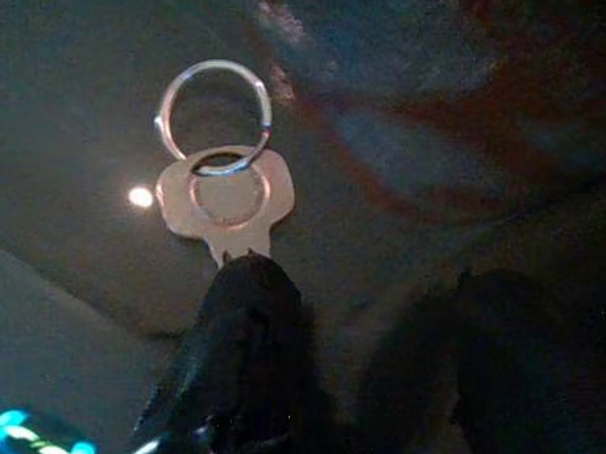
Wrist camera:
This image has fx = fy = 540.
Input: The spot at pixel <274, 332> further away than the spot at pixel <91, 129>?
Output: no
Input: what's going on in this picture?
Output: a dark gripper is at a silver key with a round ring on it, over a dim, dark surface with some reddish and bluish patches.
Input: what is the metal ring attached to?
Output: the ring goes through the hole in the head of a key.
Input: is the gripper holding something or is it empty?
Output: holding something
Input: Give me the range from the camera to the key near <224, 204>.
Output: 11.3 cm
Input: Find the distance between the spot at pixel <494, 362> and the spot at pixel <274, 332>.
Output: 3.4 cm
Input: How long would a straight line from the key near <224, 204> to the spot at pixel <144, 380> be?
Output: 3.9 cm
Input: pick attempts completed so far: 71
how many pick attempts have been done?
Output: 71 pick attempts
